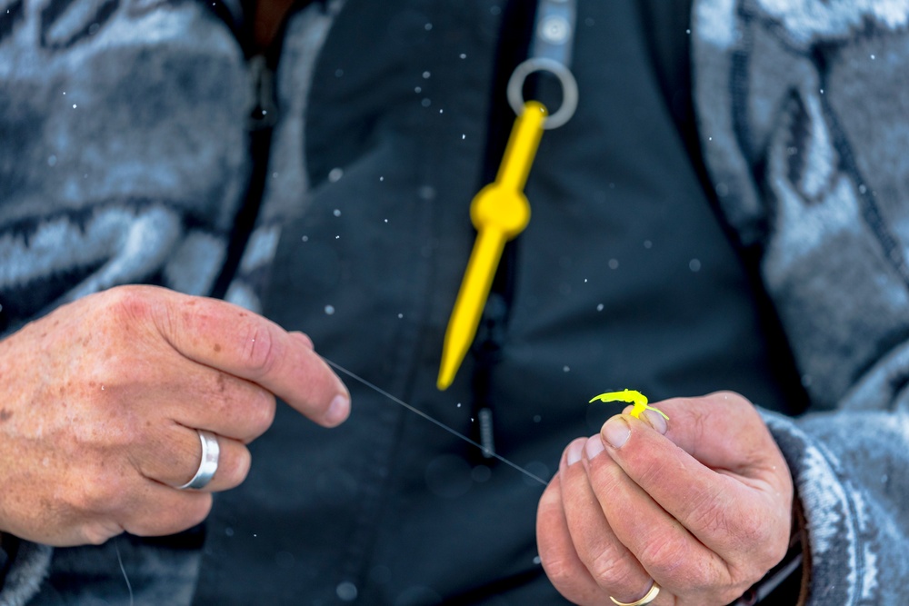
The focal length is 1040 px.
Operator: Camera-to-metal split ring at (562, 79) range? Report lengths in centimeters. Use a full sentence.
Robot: In this image, the depth of the metal split ring at (562, 79) is roughly 38.8 centimetres.
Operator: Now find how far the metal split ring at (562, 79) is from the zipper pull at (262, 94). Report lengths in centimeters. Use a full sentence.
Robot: The distance separating the zipper pull at (262, 94) and the metal split ring at (562, 79) is roughly 12.1 centimetres.
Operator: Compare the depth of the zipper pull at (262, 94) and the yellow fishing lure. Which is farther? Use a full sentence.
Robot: In terms of distance to the camera, between the zipper pull at (262, 94) and the yellow fishing lure the larger belongs to the zipper pull.
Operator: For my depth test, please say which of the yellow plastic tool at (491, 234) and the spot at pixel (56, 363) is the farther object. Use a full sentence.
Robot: Between the spot at pixel (56, 363) and the yellow plastic tool at (491, 234), the one that lies farther from the camera is the yellow plastic tool at (491, 234).
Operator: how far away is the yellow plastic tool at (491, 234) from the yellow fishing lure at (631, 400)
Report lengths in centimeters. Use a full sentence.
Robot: The vector from the yellow fishing lure at (631, 400) to the yellow plastic tool at (491, 234) has a length of 8.5 centimetres.
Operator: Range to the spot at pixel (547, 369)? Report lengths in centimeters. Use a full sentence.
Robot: The spot at pixel (547, 369) has a depth from the camera of 38.7 centimetres.
